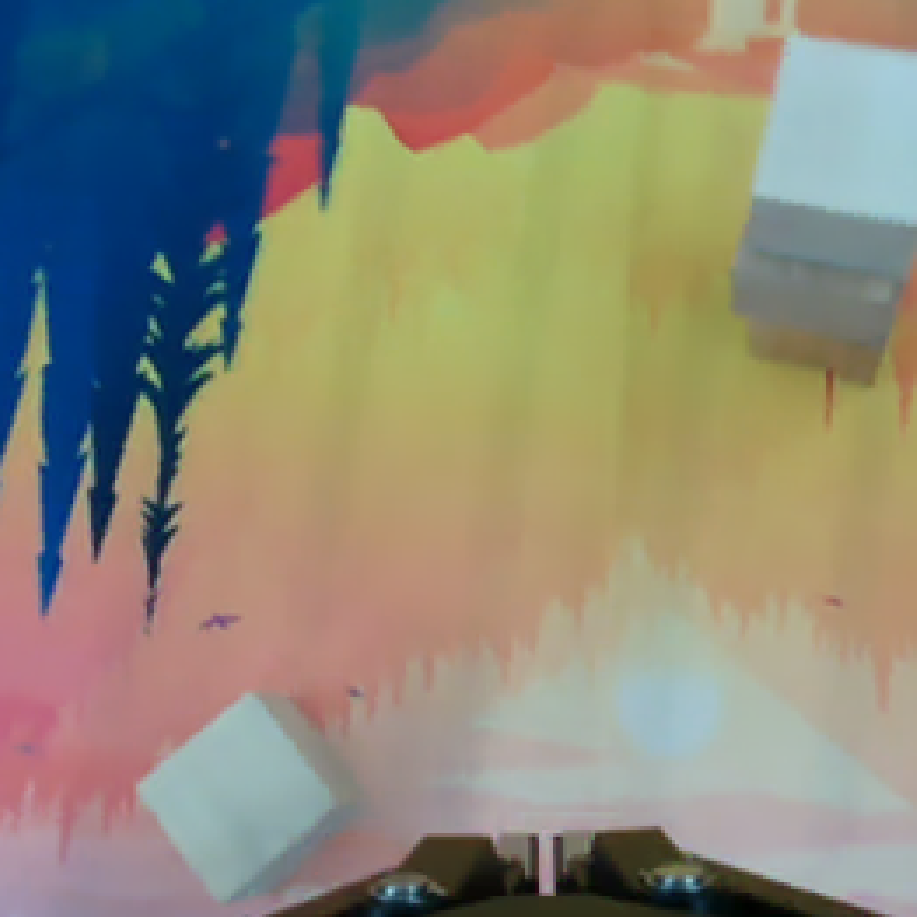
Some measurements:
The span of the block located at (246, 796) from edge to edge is 1.4 inches.
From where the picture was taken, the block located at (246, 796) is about 12.5 inches away.
